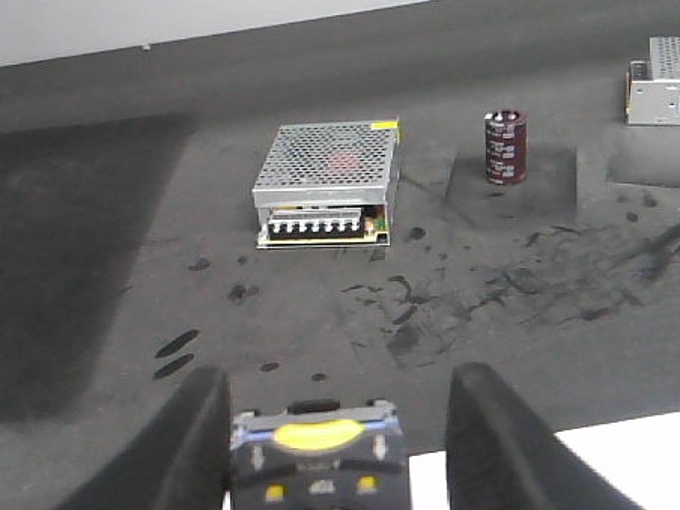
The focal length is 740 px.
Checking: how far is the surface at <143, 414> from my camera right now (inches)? 16.4 in
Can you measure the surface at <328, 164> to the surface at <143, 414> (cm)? 22.8 cm
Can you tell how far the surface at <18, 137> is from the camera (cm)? 76.6 cm
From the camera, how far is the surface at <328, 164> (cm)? 55.1 cm
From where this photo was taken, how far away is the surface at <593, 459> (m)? 0.330 m
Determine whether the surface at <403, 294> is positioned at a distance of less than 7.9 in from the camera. no
